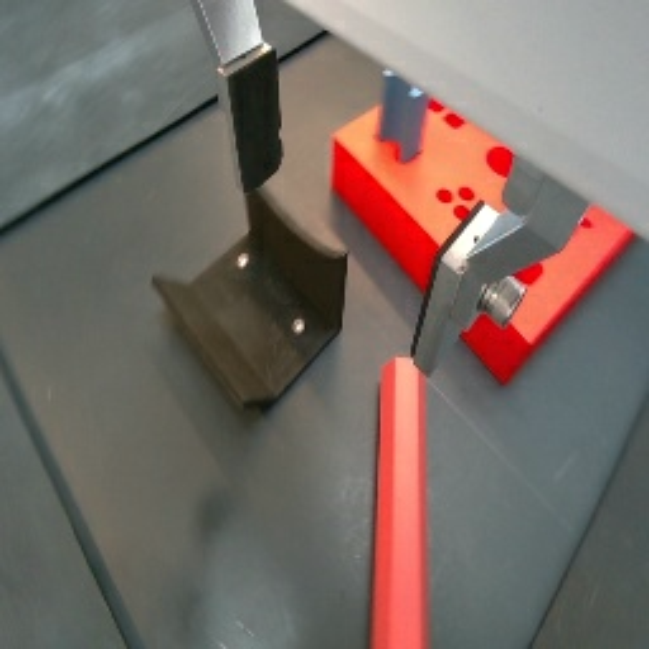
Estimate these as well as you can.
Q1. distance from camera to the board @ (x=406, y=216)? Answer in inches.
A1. About 13.5 inches.

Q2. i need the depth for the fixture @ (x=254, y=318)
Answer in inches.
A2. 13.5 inches, roughly.

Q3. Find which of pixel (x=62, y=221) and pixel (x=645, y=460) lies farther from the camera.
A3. That's pixel (x=62, y=221).

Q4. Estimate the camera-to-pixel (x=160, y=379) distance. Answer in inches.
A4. That's 12.7 inches.

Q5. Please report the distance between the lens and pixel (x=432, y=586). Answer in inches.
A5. 10.2 inches from the camera.

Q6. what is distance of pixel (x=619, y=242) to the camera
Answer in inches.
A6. It's 13.0 inches away.

